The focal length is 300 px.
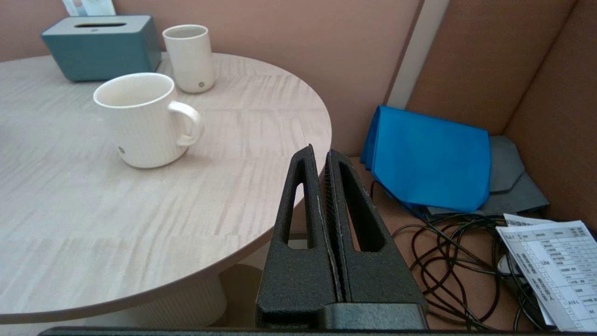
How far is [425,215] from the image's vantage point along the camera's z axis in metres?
0.687

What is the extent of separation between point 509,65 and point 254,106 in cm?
61.1

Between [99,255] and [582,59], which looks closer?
[99,255]

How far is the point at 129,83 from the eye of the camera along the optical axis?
393mm

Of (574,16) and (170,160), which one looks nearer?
(170,160)

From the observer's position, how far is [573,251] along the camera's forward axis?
1.915 ft

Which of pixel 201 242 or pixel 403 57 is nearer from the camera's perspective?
pixel 201 242

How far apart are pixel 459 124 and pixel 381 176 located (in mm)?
265

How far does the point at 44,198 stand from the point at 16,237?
2.23 inches

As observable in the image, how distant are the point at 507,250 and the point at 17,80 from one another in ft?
3.287

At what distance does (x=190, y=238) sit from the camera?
1.016ft

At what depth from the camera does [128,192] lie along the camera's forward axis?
0.363m

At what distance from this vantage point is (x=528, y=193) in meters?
0.713

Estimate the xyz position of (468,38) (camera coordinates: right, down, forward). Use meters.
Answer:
(0.375, -0.288, 0.655)

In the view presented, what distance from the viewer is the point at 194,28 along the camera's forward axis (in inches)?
20.93

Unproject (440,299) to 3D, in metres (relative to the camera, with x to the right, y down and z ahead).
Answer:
(0.262, 0.244, 0.553)

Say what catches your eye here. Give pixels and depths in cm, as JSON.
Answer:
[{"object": "cup", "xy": [140, 119], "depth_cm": 34.8}]

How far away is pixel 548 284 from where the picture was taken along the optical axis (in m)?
0.530
